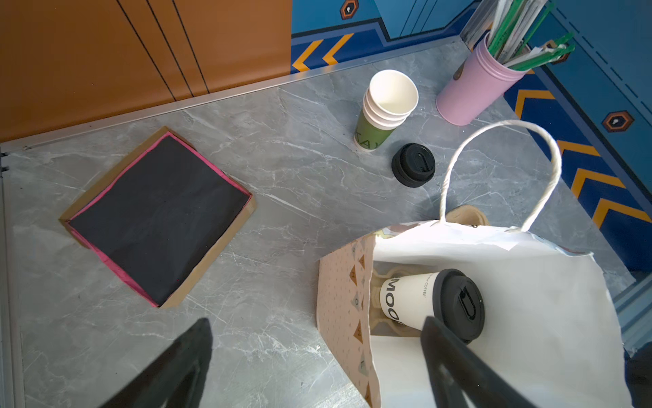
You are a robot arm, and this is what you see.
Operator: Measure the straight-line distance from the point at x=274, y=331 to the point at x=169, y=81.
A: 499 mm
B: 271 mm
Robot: A
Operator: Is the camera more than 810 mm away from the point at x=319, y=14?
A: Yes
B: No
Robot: B
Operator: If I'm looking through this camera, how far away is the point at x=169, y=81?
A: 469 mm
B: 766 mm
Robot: A
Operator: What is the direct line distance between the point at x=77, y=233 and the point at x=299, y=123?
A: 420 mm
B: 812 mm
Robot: A
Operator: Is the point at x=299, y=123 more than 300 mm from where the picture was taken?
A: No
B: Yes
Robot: B
